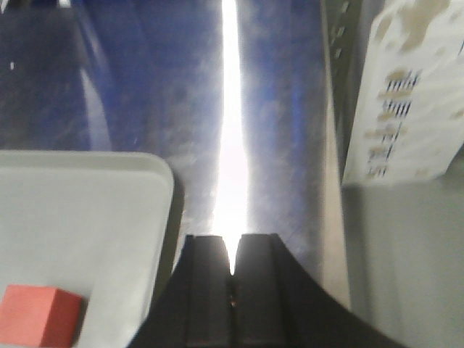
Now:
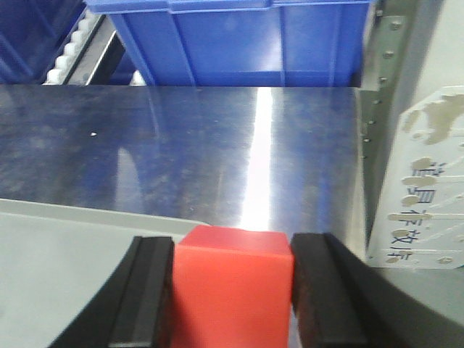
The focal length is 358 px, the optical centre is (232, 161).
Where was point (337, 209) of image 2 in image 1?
[303, 123]
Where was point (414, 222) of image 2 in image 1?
[390, 137]
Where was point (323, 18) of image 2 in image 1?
out of view
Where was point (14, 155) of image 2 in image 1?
out of view
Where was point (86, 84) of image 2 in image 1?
[2, 8]
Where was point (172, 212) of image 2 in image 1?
[113, 147]
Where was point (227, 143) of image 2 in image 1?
[172, 60]
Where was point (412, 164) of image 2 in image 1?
[387, 76]
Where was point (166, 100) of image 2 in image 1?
[96, 16]
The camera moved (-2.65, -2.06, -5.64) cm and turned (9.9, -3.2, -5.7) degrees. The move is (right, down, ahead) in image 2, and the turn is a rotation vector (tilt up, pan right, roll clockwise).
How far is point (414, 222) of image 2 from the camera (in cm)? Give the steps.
Match in image 1: (390, 137)
Lens distortion: small
Corrected for the turn = (390, 137) rotated by (-9.9, 3.2, 5.7) degrees = (414, 217)
Parallax in y = 217 - 222 = -5 px, too small to triangulate
Depth by eye ≈ 95.2 cm
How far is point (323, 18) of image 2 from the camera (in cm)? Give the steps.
Match in image 1: out of view, so can't triangulate
Depth by eye ≈ 40.4 cm
